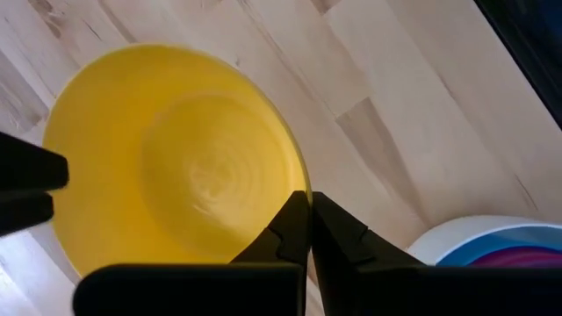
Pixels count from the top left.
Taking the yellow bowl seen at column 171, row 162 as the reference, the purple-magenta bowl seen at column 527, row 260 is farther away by 2.6 centimeters.
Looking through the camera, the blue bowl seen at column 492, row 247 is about 18.0 centimeters away.
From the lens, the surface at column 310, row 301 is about 24.7 centimeters away.
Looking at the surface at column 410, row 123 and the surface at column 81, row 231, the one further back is the surface at column 410, row 123.
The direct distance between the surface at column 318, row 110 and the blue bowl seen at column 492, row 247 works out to 15.1 centimeters.
